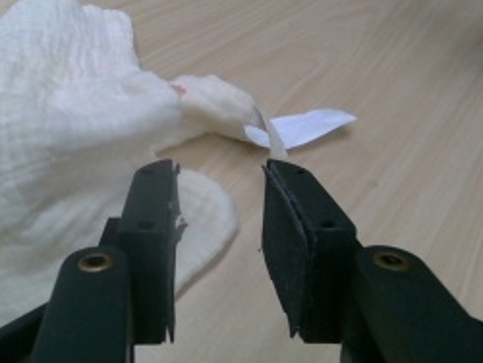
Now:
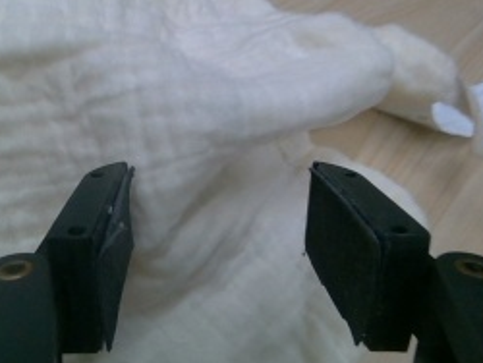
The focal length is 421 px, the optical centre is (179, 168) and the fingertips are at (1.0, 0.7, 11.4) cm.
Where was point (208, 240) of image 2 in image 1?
[63, 219]
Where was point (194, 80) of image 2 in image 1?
[43, 117]
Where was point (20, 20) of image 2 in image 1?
out of view
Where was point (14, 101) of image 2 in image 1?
out of view
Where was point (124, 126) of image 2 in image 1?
out of view
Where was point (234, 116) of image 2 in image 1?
[65, 136]
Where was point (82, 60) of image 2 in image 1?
out of view
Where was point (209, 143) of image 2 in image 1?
[50, 153]
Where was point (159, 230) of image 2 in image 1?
[22, 211]
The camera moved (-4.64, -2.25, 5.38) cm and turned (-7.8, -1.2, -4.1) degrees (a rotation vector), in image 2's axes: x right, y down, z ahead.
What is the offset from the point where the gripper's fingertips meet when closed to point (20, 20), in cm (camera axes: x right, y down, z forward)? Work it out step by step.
In image 1: out of view, so can't triangulate
Depth by eye ≈ 11.3 cm
Right of the camera = (x - centre x) × depth / focal length = (20 - 179) × 11.3 / 421 = -4.3 cm
Down from the camera = (y - centre y) × depth / focal length = (20 - 168) × 11.3 / 421 = -4.0 cm
From the fingertips = (right, down, depth) - fingertips = (-4.3, -4.0, 11.3) - (1.0, 0.7, 11.4) = (-5.3, -4.7, -0.1) cm
Is that point where the fingertips would close? no
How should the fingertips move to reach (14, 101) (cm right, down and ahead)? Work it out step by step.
In image 1: out of view, so can't triangulate
Depth by eye ≈ 10.2 cm
Right of the camera = (x - centre x) × depth / focal length = (14 - 179) × 10.2 / 421 = -4.0 cm
Down from the camera = (y - centre y) × depth / focal length = (101 - 168) × 10.2 / 421 = -1.6 cm
From the fingertips = (right, down, depth) - fingertips = (-4.0, -1.6, 10.2) - (1.0, 0.7, 11.4) = (-5.0, -2.3, -1.2) cm
Is that point where the fingertips would close? no
